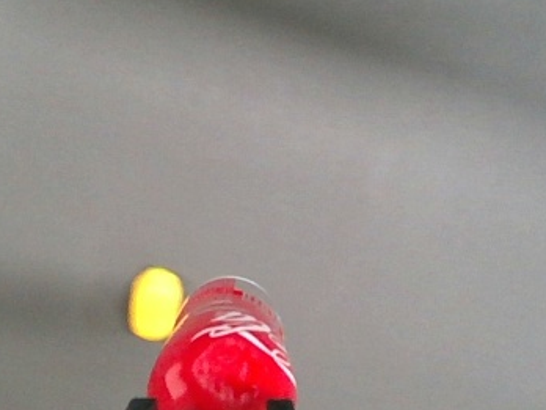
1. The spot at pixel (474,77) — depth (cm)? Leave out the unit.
68.5
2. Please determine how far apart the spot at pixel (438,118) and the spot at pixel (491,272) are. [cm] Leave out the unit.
18.9
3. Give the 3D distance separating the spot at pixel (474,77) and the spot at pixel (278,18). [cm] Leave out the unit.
22.7
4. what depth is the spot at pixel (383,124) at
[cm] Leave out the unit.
67.9
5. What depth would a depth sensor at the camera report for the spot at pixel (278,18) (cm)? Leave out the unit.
65.5
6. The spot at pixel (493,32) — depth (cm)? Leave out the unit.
68.3
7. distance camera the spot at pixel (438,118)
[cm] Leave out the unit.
68.5
